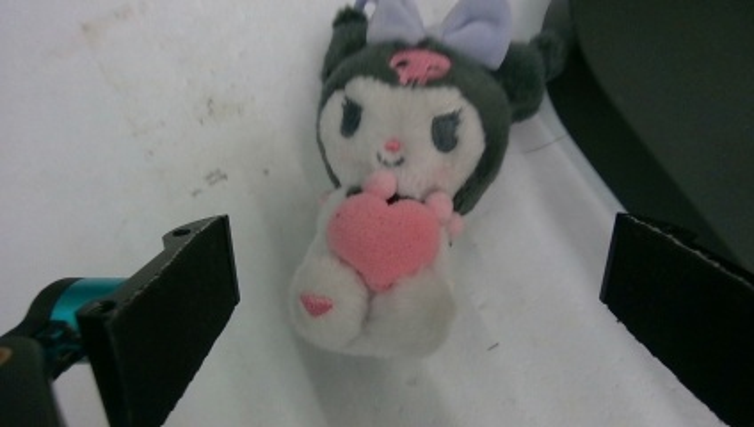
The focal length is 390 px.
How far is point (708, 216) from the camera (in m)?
0.16
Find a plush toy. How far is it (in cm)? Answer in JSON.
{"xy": [427, 91], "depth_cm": 11.2}
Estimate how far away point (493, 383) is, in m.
0.14
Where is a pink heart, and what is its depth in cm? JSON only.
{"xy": [383, 235], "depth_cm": 9.8}
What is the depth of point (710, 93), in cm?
17.0
